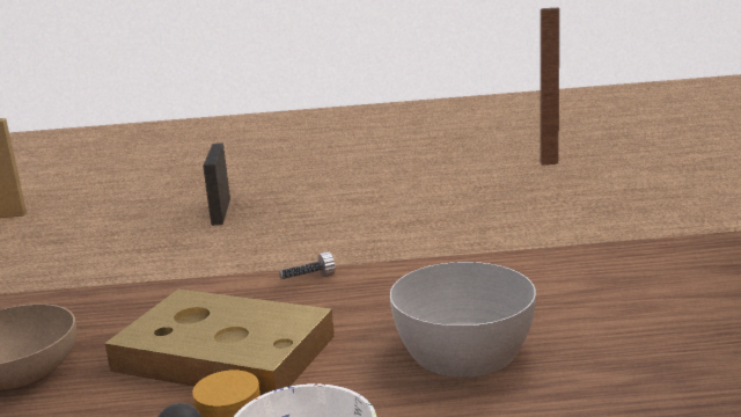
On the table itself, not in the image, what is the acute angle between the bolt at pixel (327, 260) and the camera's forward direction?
Roughly 68 degrees.

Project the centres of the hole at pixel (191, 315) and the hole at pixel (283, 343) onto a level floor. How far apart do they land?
Roughly 124 mm.

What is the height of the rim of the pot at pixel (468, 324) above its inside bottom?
Roughly 61 mm.

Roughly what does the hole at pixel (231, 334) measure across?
Roughly 34 mm.

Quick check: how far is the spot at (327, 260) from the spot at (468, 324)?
Roughly 209 mm.

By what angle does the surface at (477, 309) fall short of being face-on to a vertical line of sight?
Roughly 65 degrees.

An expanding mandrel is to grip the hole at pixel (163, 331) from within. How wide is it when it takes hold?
Roughly 19 mm.

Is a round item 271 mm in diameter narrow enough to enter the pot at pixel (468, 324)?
Nope.

